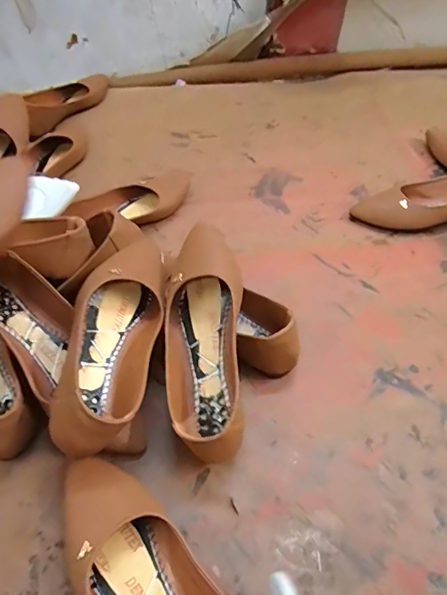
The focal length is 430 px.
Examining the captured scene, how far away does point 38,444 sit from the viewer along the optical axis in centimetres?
42.6

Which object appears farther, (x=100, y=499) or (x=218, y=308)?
(x=218, y=308)

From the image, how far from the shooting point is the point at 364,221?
66.7 cm

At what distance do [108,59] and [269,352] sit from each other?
79.3cm

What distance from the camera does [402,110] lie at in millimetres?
832

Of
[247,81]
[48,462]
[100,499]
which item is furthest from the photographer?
[247,81]

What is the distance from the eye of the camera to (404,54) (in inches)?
37.66

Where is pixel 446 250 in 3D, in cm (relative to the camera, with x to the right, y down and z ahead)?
(31.8, -6.7, 61.4)

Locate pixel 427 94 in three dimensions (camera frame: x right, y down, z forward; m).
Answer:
(0.407, -0.405, 0.859)

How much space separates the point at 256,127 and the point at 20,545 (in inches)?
29.48

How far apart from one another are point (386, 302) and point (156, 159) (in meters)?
0.470

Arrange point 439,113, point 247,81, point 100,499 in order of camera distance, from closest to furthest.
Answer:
point 100,499 → point 439,113 → point 247,81

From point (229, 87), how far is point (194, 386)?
0.737m

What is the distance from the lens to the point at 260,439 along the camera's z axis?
17.25 inches

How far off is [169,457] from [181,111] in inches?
26.76

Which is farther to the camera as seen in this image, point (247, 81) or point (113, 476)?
point (247, 81)

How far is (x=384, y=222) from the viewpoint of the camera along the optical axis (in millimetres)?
651

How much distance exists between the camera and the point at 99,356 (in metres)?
0.432

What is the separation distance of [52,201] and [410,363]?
0.468 metres

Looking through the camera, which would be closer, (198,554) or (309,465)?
(198,554)

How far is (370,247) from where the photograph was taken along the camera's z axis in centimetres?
63.1

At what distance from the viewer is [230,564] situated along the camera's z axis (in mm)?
367

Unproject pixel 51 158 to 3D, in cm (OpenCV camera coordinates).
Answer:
(-29.7, -24.0, 74.2)
